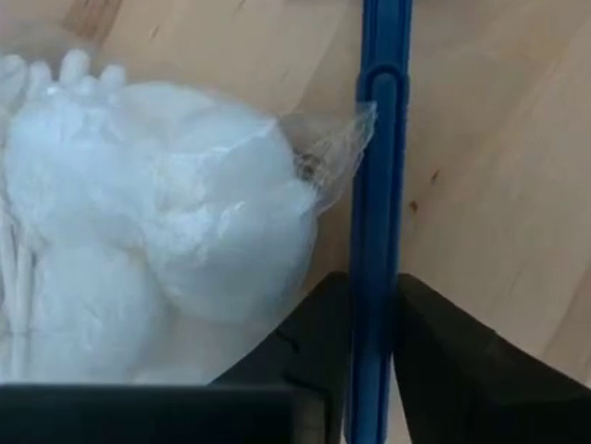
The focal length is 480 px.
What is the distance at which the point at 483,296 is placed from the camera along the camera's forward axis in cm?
11.0

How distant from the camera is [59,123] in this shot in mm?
91

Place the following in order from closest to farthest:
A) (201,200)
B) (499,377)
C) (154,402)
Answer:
(154,402), (499,377), (201,200)

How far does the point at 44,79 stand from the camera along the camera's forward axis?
0.10 metres

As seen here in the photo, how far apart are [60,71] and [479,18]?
90 mm

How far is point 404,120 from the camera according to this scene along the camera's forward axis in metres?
0.09

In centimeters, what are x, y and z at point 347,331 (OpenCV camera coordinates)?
(0.9, 1.9, 8.4)

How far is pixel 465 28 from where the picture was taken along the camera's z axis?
3.97 inches

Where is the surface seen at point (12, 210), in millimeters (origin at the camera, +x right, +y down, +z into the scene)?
(-56, -2, 99)

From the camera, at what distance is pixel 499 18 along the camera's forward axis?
10.0cm

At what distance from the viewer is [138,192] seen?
8.9 cm

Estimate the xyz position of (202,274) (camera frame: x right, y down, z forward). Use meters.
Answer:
(-0.017, 0.010, 0.092)

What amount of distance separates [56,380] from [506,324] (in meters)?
0.10

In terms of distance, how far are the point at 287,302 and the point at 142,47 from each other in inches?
2.55

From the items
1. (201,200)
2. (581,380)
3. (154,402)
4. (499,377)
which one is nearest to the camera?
(154,402)

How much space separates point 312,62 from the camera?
10.5cm

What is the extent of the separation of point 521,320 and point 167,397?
9.8 centimetres

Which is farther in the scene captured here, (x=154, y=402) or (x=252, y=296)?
(x=252, y=296)

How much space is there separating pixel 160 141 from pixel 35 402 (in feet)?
0.20

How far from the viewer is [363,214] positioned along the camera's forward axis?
9.4 centimetres

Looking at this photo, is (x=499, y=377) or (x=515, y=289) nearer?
(x=499, y=377)

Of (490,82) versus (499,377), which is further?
(490,82)

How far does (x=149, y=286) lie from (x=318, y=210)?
3.6cm
